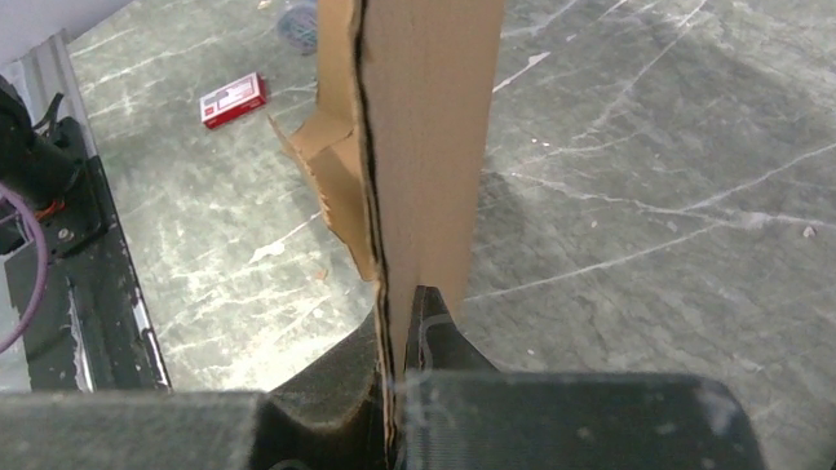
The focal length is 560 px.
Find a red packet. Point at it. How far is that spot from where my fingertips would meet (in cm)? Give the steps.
Where the fingertips would meet: pixel (414, 299), depth ≈ 14.9 cm
Red packet: pixel (230, 100), depth ≈ 58.3 cm
Forward = object depth - fingertip depth = 58.3 - 14.9 = 43.4 cm
Right of the fingertips ≈ -20.9 cm
Down from the fingertips ≈ -15.3 cm
Total distance = √(forward² + right² + down²) = √(43.4² + (-20.9)² + (-15.3)²) = 50.5 cm
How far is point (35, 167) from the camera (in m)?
0.552
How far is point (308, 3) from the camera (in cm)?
64.2
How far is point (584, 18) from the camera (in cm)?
51.9
